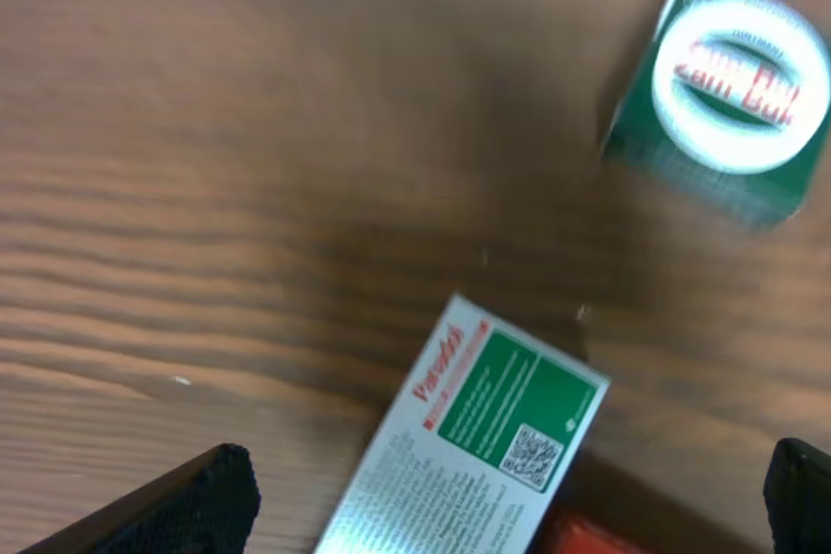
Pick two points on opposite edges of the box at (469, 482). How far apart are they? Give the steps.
Real size: about 5.0 cm
Endpoints: (377, 433), (539, 520)
Size in pixels = sqrt((539 - 377)^2 + (520 - 433)^2) = 184 px
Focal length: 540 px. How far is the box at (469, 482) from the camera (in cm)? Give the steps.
Distance = focal length * real size / size in pixels = 540 * 5.0 / 184 = 14.7 cm
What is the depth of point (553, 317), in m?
0.182
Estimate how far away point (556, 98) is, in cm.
19.8
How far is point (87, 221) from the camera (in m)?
0.185
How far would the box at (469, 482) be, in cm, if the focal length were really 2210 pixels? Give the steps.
Distance = focal length * real size / size in pixels = 2210 * 5.0 / 184 = 60.1 cm
